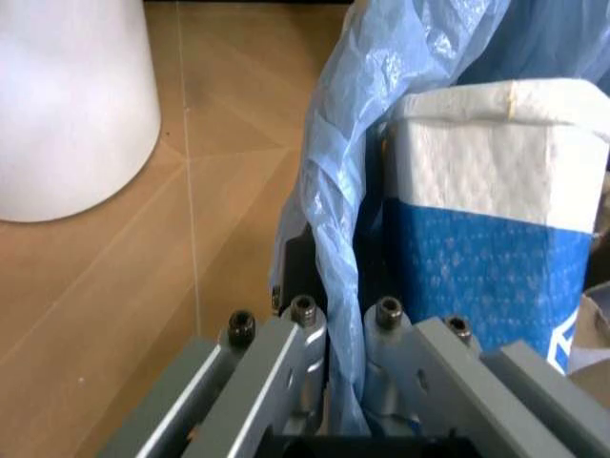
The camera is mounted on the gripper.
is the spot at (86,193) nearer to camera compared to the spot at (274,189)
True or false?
True

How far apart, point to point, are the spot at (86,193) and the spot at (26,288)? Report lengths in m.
~0.125 m

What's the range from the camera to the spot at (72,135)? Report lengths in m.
~0.405 m

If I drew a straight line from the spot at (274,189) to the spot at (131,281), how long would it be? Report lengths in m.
~0.265 m

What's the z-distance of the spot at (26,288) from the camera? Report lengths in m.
~0.424 m

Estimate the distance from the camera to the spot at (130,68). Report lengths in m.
~0.439 m

